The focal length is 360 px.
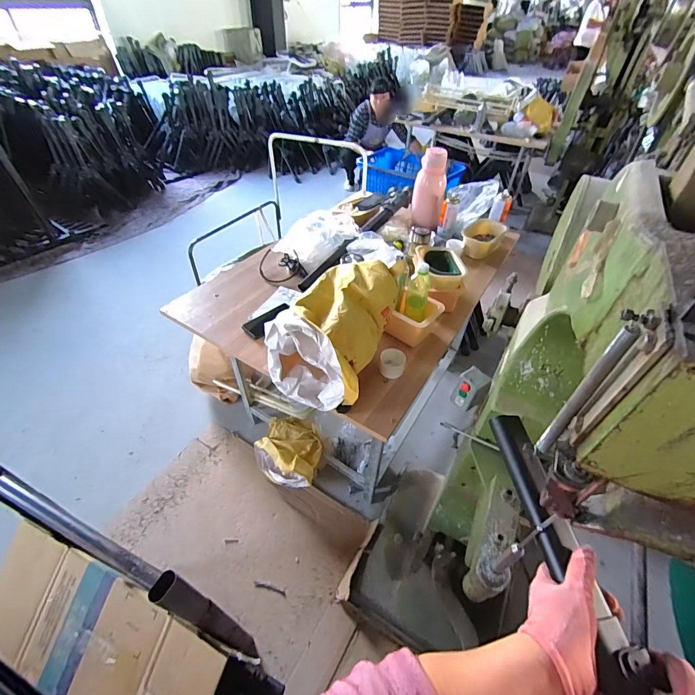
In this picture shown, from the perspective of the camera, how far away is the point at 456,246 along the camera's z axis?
138.2 centimetres

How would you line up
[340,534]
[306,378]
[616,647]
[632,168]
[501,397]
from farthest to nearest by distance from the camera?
[340,534]
[306,378]
[501,397]
[632,168]
[616,647]

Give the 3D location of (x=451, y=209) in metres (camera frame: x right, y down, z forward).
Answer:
(0.406, -0.541, 1.395)

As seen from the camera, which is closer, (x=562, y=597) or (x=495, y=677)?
(x=495, y=677)

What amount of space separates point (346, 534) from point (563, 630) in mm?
1147

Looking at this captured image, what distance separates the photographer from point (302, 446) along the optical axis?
4.564ft

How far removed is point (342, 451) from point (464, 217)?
1120 millimetres

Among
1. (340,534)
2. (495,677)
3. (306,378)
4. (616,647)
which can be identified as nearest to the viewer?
(495,677)

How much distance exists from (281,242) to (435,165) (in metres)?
0.666

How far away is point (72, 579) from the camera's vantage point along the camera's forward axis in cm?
79.0

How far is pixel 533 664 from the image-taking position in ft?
1.030

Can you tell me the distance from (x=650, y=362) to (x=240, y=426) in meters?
1.726

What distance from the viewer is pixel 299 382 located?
0.853 metres

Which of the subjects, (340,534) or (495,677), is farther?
(340,534)

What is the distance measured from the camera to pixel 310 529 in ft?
4.485

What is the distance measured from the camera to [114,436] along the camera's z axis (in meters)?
1.664

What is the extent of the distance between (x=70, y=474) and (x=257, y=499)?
74.3 centimetres

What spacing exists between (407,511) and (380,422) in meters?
0.665

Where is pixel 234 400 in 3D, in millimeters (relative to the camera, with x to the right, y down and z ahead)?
(-559, 261, 1764)

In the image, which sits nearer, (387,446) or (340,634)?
(340,634)

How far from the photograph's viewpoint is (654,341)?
207 millimetres

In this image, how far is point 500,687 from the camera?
306 millimetres

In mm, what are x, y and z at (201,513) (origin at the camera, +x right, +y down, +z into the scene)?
(-566, 644, 1379)
